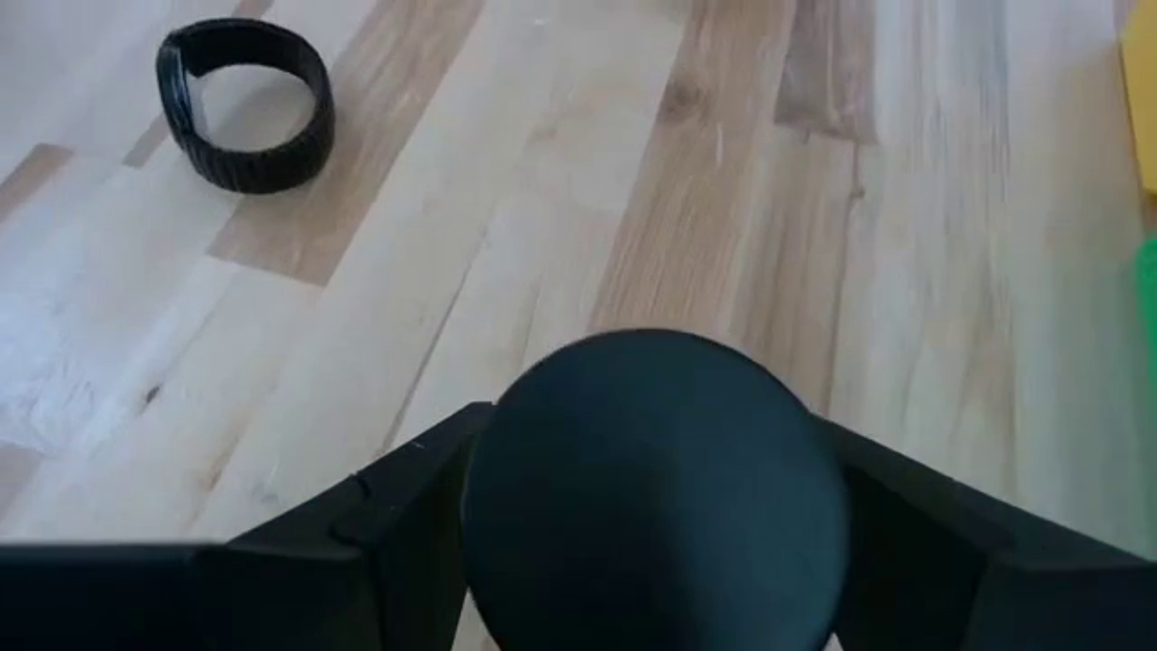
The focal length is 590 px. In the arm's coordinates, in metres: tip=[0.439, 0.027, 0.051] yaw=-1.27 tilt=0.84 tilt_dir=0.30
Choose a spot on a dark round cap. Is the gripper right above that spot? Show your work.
Dark round cap: pixel (655, 489)
Going straight down, the gripper lands at: (635, 428)
Offset right in the picture ≈ -0.002 m
Offset up in the picture ≈ -0.018 m
Picture right, in the arm's axes = (cos(yaw), sin(yaw)) = (cos(-1.27), sin(-1.27)) = (0.296, -0.955)
Picture up, in the arm's axes = (-sin(yaw), cos(yaw)) = (0.955, 0.296)
Move = offset right × picture right + offset up × picture up = -0.002 × (0.296, -0.955) + (-0.018) × (0.955, 0.296) = (-0.018, -0.003) m
New position = tip + move = (0.439, 0.027) + (-0.018, -0.003) = (0.421, 0.024) m
Length of the move = √((-0.018)² + (-0.003)²) = 0.018 m
Lined up (within 0.02 m)? 0.018 < 0.02, so yes
